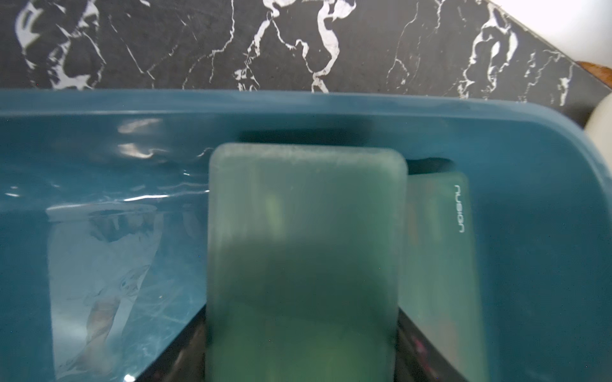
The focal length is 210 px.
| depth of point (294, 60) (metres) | 0.15 |
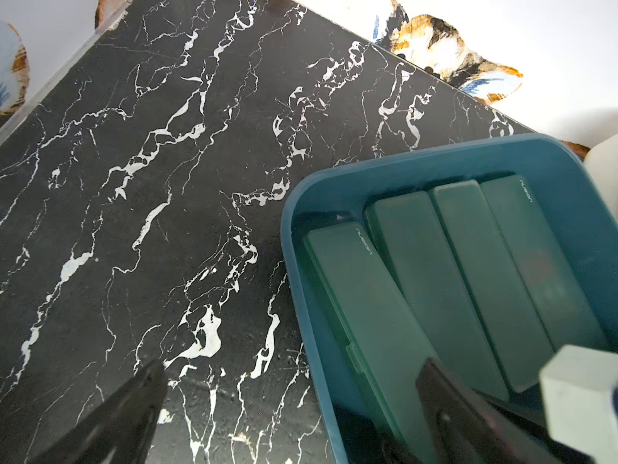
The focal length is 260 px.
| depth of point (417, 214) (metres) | 0.26 |
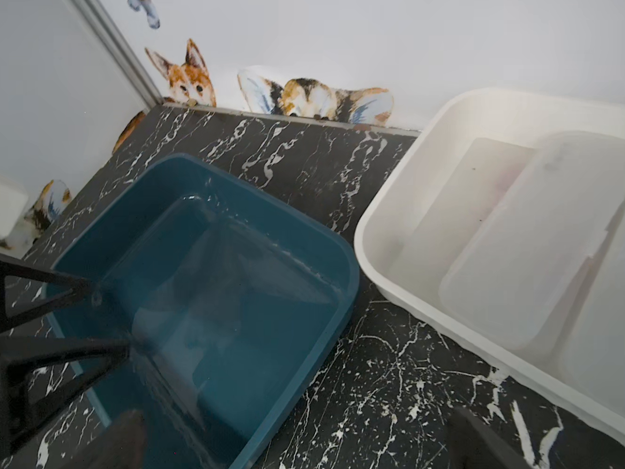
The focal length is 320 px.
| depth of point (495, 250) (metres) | 0.28 |
